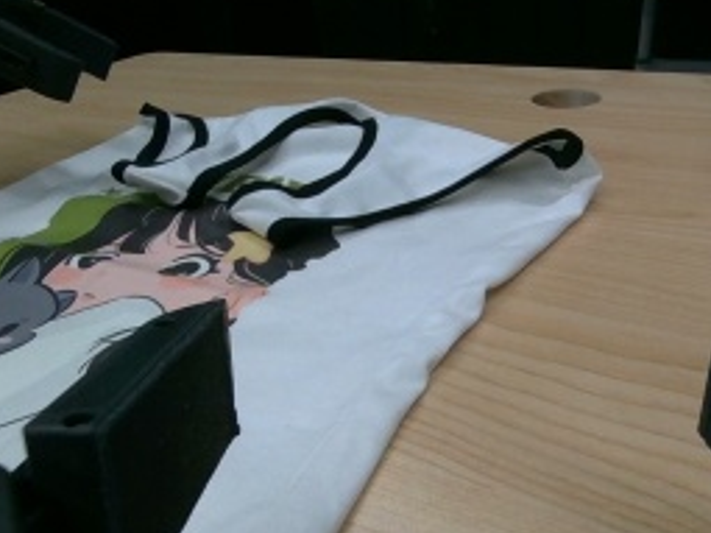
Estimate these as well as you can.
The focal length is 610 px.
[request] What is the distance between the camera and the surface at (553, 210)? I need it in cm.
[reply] Estimated at 27.4 cm.
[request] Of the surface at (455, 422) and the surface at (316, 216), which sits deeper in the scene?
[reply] The surface at (316, 216) is more distant.
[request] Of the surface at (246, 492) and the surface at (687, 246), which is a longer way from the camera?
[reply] the surface at (687, 246)
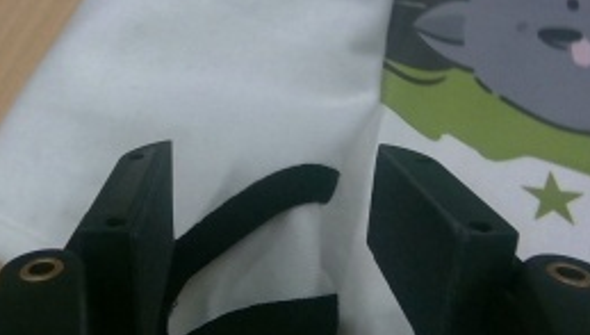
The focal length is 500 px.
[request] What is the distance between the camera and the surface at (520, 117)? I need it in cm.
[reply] Estimated at 14.7 cm.
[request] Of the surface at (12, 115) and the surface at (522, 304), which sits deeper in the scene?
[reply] The surface at (12, 115) is more distant.
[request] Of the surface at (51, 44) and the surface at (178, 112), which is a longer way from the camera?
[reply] the surface at (51, 44)
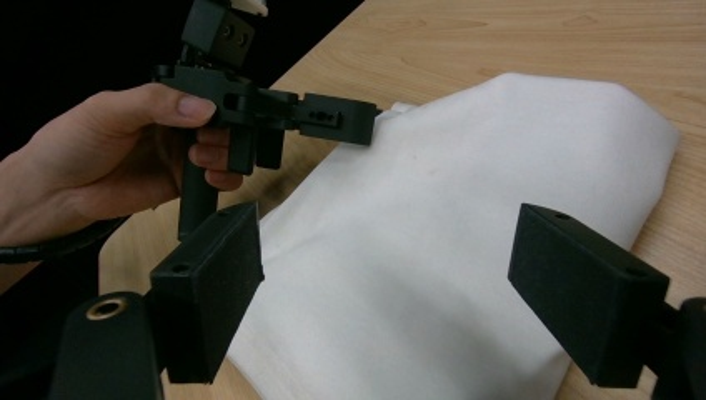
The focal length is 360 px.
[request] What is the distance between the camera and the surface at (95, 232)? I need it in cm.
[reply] Estimated at 24.2 cm.
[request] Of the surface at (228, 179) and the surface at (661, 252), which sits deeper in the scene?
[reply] The surface at (228, 179) is more distant.
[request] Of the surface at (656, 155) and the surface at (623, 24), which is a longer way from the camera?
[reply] the surface at (623, 24)
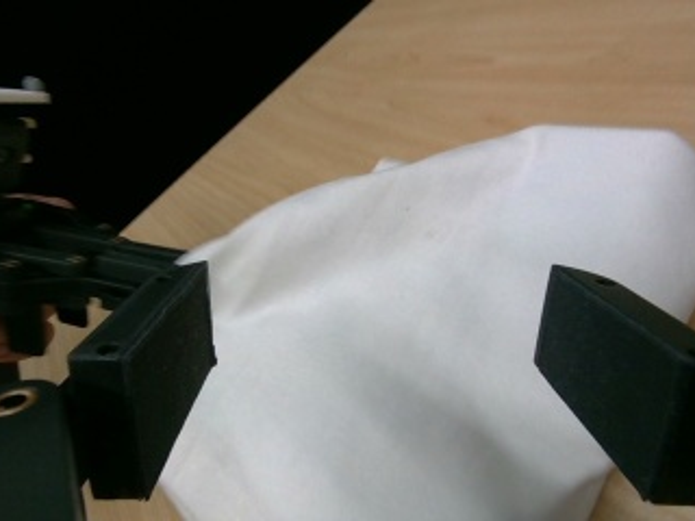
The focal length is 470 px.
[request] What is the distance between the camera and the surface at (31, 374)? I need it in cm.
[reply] Estimated at 35.0 cm.
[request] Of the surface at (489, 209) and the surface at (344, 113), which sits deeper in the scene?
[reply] The surface at (344, 113) is more distant.
